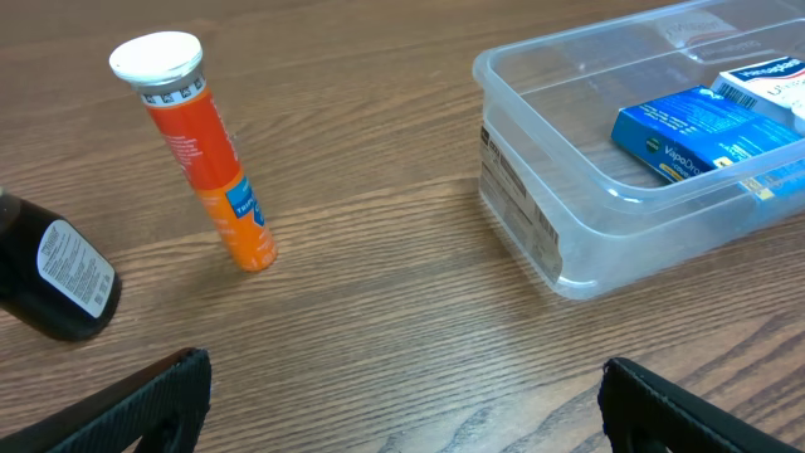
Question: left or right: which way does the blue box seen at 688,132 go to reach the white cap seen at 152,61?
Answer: Left

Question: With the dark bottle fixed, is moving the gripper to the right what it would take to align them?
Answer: No

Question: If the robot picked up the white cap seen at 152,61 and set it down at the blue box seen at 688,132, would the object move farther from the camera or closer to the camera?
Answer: Farther

